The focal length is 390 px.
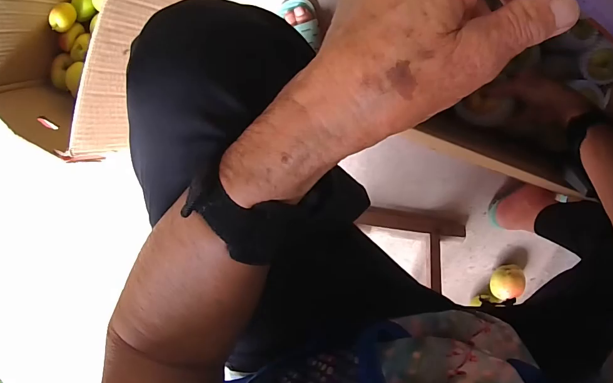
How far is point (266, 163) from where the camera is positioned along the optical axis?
155 mm

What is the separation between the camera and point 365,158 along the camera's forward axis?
0.655 metres

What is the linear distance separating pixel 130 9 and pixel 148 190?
0.339 meters

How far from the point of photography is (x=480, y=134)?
544mm

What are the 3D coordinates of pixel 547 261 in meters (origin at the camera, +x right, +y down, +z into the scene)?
(0.488, 0.162, 0.681)

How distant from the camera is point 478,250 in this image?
697 mm

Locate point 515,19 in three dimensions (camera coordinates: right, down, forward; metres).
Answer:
(0.079, -0.067, 0.122)

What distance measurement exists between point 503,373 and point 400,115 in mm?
197

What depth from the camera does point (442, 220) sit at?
66.9cm

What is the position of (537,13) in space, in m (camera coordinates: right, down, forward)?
(0.089, -0.071, 0.120)

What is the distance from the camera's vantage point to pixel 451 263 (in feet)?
2.371

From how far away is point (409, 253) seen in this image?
28.41 inches

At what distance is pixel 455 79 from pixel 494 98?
1.249 feet

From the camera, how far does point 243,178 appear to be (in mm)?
161

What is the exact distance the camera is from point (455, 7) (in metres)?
0.121
